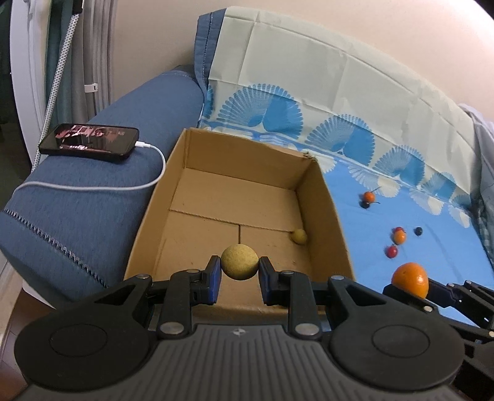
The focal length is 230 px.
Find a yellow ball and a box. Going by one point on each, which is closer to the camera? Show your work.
Yellow ball: pixel (239, 262), depth ≈ 13.9 cm
Box: pixel (332, 212), depth ≈ 36.9 cm
Comparison: 13.9 < 36.9
Closer to the camera: yellow ball
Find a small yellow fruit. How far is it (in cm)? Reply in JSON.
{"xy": [299, 236], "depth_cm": 41.8}
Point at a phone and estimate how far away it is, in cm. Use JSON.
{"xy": [90, 142], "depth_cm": 27.3}
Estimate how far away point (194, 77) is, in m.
0.631
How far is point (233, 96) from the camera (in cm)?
65.0
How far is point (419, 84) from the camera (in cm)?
56.7
